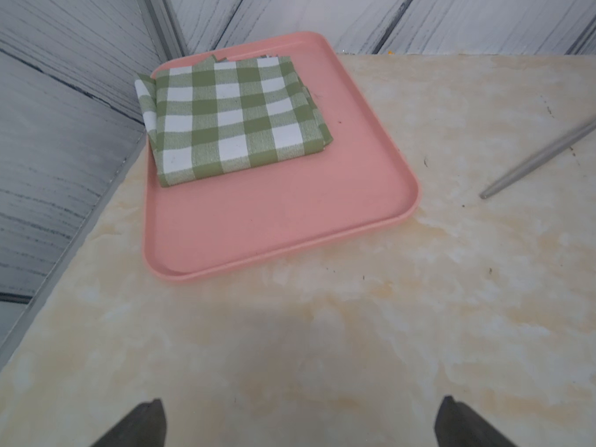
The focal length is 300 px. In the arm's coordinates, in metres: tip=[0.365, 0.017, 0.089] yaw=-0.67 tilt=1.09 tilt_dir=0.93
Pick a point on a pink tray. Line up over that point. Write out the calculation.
Pink tray: at (221, 223)
Spot straight below the gripper: (298, 431)
Offset right in the image ≈ -0.058 m
Offset up in the image ≈ 0.135 m
Image right, in the arm's axes = (cos(yaw), sin(yaw)) = (cos(-0.67), sin(-0.67)) = (0.784, -0.621)
Image up, in the arm's axes = (-sin(yaw), cos(yaw)) = (0.621, 0.784)
Move = offset right × image right + offset up × image up = -0.058 × (0.784, -0.621) + 0.135 × (0.621, 0.784) = (0.038, 0.142) m
Goal = tip + move = (0.365, 0.017) + (0.038, 0.142) = (0.403, 0.159) m
Length of the move = √(0.038² + 0.142²) = 0.147 m
Lined up before moving (within 0.02 m)? 0.147 ≥ 0.02, so no
